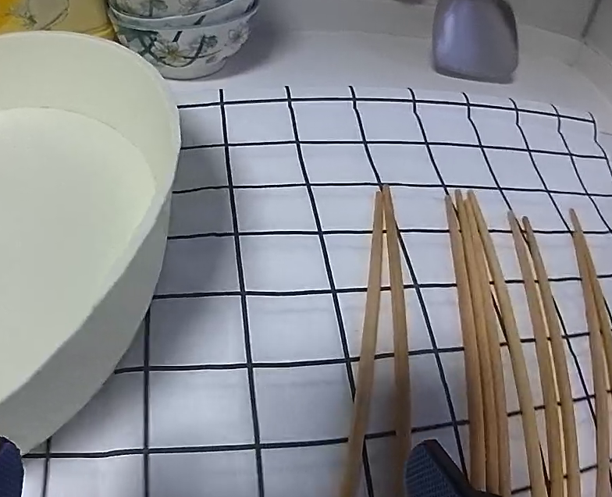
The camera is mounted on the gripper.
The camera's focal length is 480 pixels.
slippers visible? No
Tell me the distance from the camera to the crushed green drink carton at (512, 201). No crushed green drink carton in view
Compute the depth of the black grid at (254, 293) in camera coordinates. 9.4 inches
